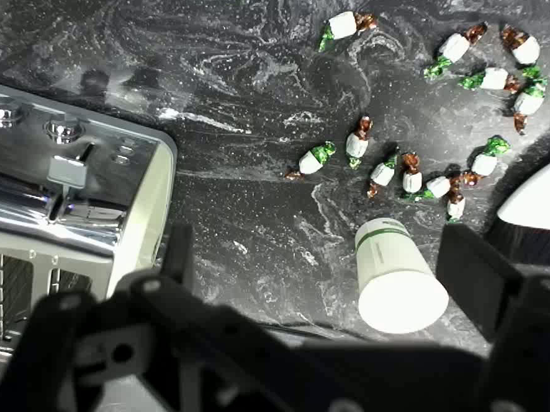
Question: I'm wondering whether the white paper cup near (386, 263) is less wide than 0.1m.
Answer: yes

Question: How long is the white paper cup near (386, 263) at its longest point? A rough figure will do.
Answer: 0.12m, roughly.

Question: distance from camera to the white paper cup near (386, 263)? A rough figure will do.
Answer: 0.47m or so.

